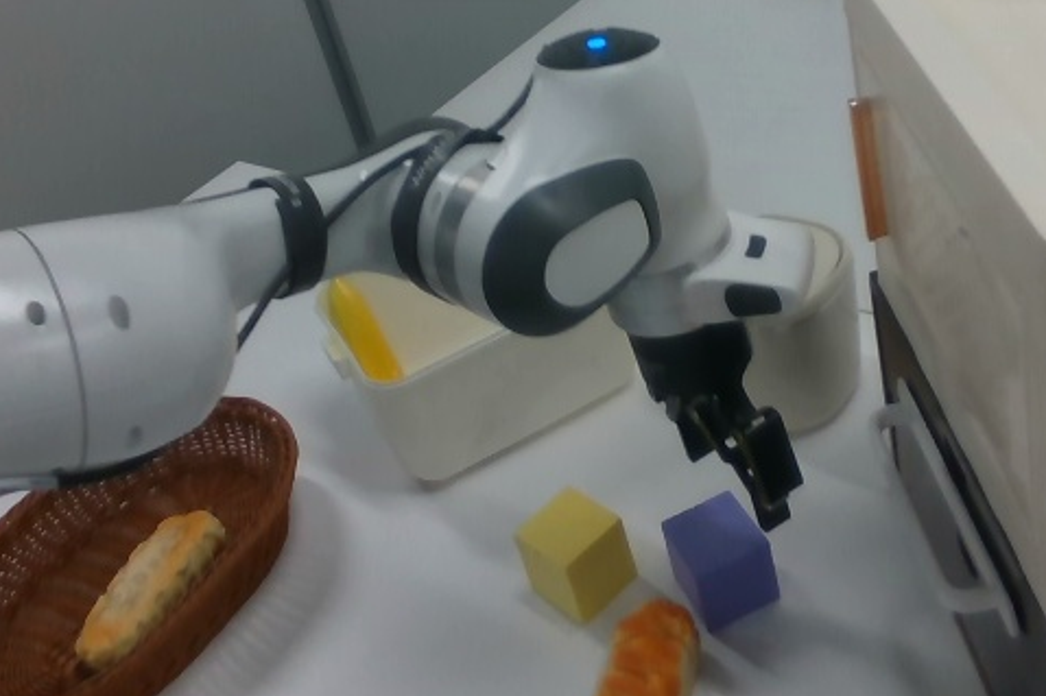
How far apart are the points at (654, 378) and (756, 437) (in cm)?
7.3
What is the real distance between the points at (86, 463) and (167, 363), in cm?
5.8
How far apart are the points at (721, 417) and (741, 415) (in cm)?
1.6
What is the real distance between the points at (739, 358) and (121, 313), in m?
0.40
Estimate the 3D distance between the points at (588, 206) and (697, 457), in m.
0.32
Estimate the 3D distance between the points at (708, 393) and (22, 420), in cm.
42.2
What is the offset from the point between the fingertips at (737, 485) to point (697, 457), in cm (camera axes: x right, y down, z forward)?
-2.4, -1.4, 3.4
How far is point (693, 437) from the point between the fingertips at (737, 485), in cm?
4.7
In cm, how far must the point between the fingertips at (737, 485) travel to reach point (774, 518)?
5.9
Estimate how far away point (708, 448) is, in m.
0.95
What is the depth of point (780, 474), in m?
0.83
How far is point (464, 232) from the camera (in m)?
0.70
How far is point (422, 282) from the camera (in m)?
0.75
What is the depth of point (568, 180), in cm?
69.6
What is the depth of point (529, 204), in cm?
68.5
